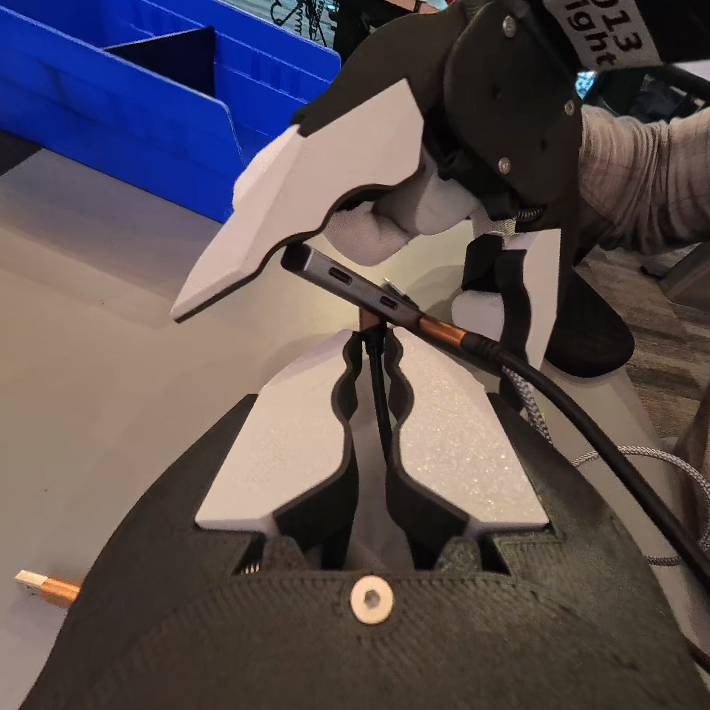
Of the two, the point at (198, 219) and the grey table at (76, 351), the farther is the point at (198, 219).
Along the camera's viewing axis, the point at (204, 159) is 10.6 inches out.
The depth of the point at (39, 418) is 7.5 inches.
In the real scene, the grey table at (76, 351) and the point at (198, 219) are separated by 6.1 inches, point to point.
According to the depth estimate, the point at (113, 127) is 10.9 inches from the camera.
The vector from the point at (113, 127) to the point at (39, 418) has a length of 8.9 inches.
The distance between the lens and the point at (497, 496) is 2.6 inches.
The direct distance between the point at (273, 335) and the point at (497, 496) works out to 8.5 inches.
